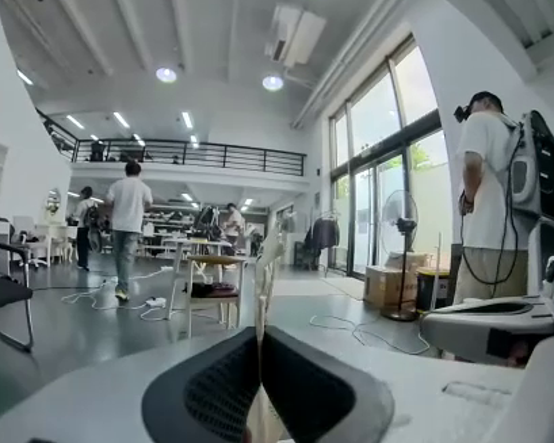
**Question:** Which is farther away in this picture, the spot at (x=174, y=168) or the spot at (x=206, y=225)?
**Answer:** The spot at (x=174, y=168).

**Question:** In this photo, does the spot at (x=184, y=218) lie less than 230 centimetres from the point the shot was taken from?
**Answer:** No.

**Question:** What's the distance between the spot at (x=178, y=129) and the spot at (x=174, y=168) (centimeters)? A rough figure will do. Write numbers in words.
**Answer:** Two hundred twelve centimetres.

